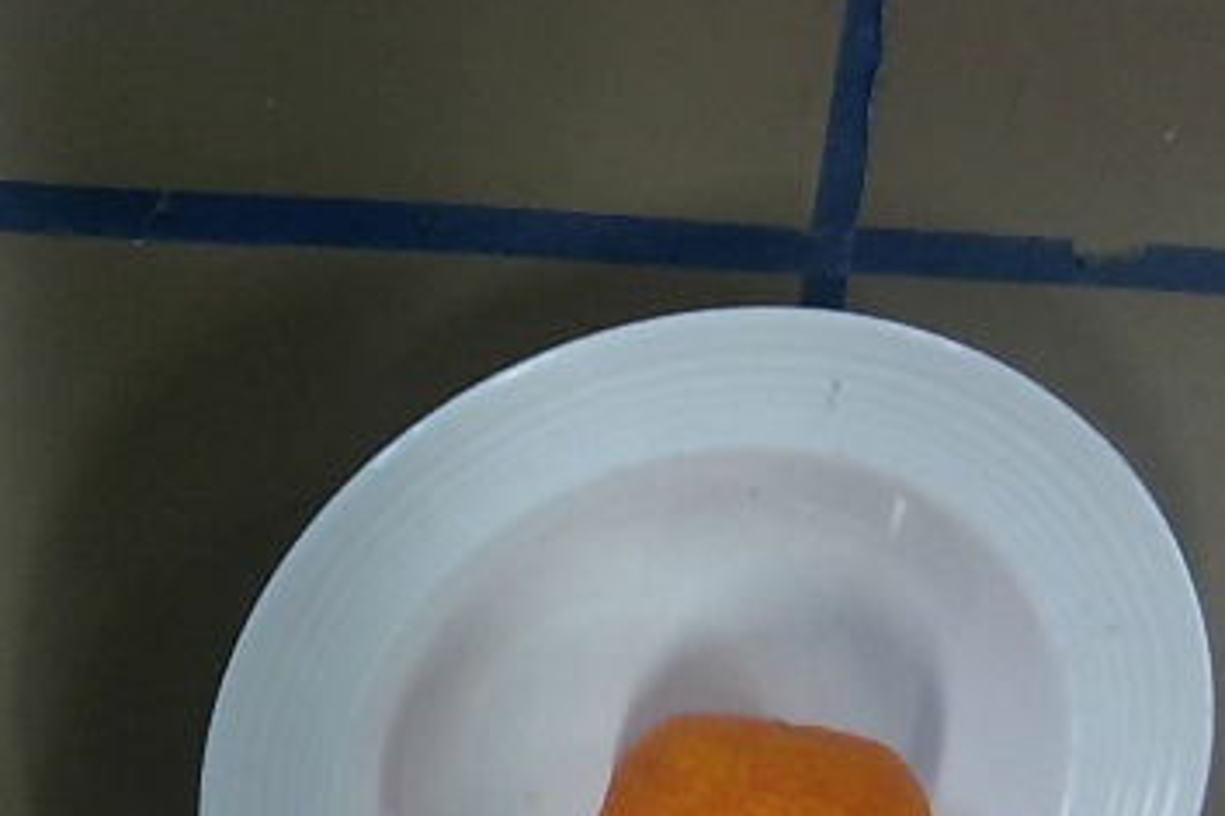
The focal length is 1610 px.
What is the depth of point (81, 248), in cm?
32.0
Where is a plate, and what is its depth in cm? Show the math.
Position in the image: (803, 515)
Endpoints: (206, 765), (1205, 765)
Apparent span = 1205 − 206 = 999 px
Physical span ≈ 21.9 cm
Depth = focal length × physical span ÷ apparent span = 1610 × 21.9 ÷ 999 = 35.3 cm
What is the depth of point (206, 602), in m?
0.350
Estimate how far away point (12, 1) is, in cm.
30.3
